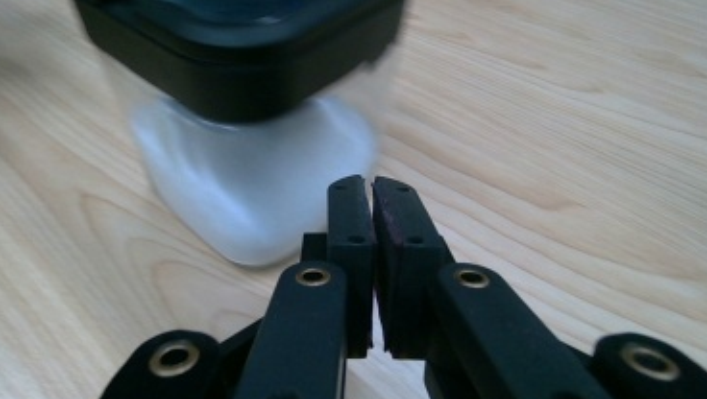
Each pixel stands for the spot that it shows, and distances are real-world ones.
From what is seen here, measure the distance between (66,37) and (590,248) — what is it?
0.922 ft

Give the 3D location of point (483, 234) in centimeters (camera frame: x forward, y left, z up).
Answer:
(16.3, -4.9, -1.4)

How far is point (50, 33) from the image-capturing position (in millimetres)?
226

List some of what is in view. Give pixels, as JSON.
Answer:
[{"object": "jar", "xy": [254, 188]}]

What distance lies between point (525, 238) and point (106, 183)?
0.17 m

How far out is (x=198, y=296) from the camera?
134 millimetres

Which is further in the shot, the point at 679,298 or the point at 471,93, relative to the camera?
the point at 471,93

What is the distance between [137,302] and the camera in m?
0.13

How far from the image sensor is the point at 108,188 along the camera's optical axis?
0.16 metres

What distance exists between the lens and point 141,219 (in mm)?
150

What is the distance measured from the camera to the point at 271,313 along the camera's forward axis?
0.06 metres

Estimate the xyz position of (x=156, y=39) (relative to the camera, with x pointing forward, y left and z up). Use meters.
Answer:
(0.083, 0.040, 0.033)

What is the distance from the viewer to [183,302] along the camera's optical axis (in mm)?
132

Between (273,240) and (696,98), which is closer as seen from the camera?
(273,240)

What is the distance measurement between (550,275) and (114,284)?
0.15 meters

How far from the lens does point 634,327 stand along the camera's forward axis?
144 mm

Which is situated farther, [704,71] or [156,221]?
[704,71]

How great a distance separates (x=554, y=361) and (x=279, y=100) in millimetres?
68
